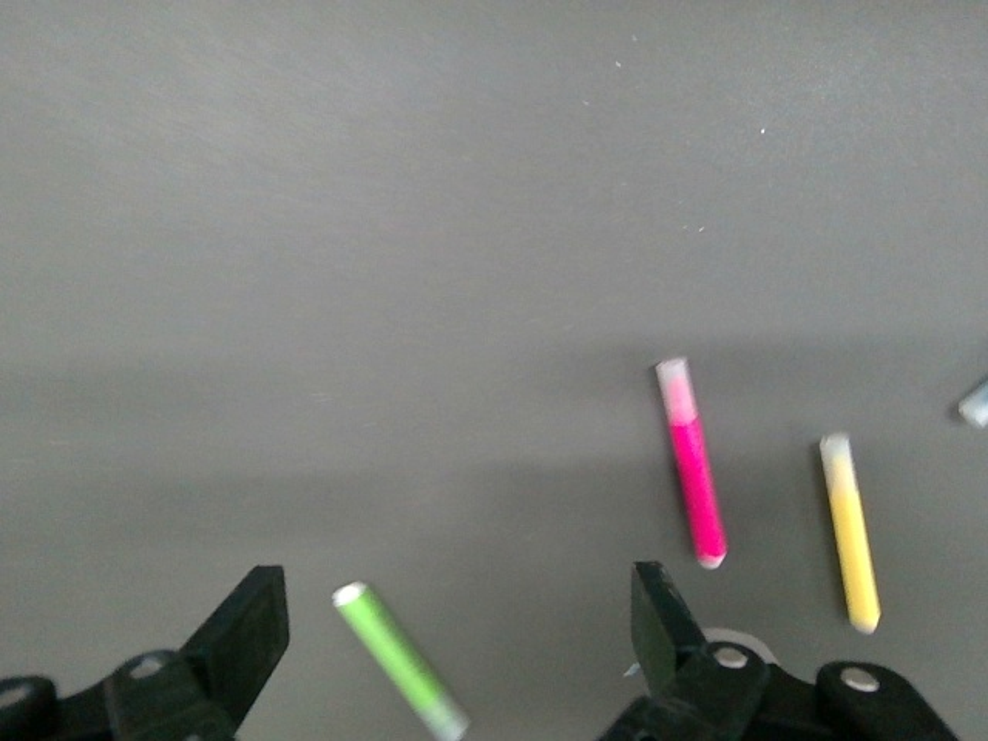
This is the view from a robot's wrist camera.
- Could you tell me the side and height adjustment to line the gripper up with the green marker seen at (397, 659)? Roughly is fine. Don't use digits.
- Left: five centimetres, then down: fourteen centimetres
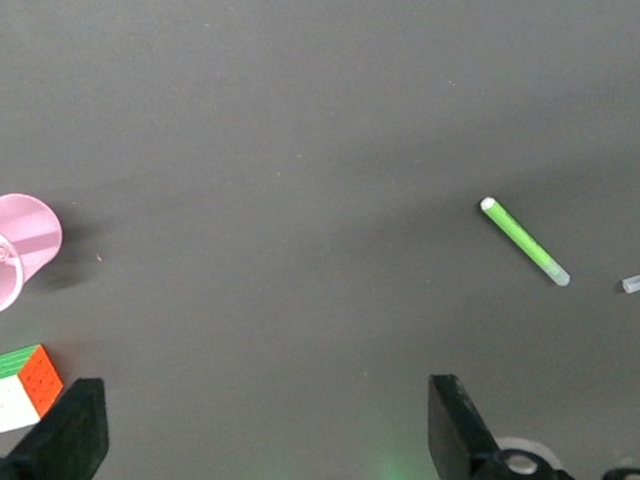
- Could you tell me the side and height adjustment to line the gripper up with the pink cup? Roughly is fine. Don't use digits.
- Left: twenty-five centimetres, then up: one centimetre
